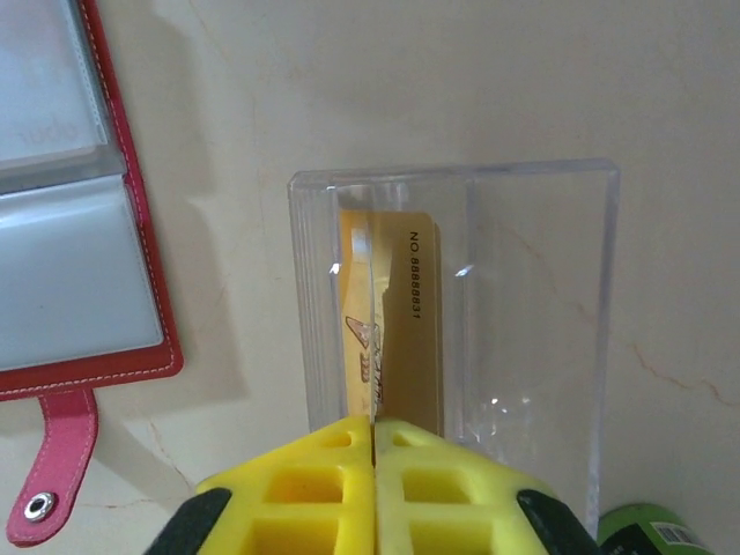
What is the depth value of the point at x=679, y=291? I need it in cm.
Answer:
17.2 cm
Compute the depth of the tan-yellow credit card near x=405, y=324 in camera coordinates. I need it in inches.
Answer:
4.7 in
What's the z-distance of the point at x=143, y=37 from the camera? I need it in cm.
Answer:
15.0 cm
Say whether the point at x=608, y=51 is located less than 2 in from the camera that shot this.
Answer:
No
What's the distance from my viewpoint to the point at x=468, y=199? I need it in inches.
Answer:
6.4 in
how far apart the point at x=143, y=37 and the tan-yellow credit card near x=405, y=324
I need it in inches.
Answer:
5.1 in
